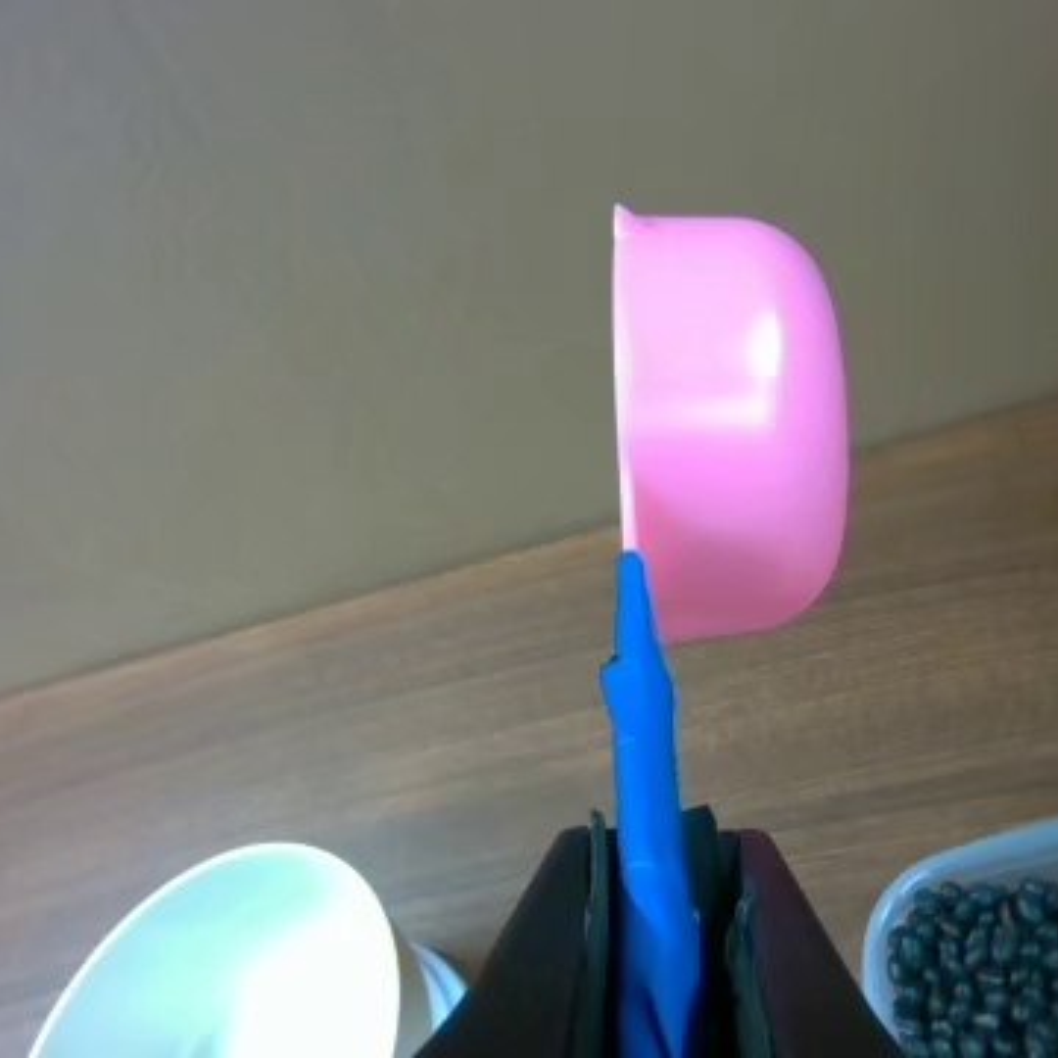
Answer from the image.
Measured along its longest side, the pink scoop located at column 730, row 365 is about 6 cm.
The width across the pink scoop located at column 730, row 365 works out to 3 cm.
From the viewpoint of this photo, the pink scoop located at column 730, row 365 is 13 cm away.
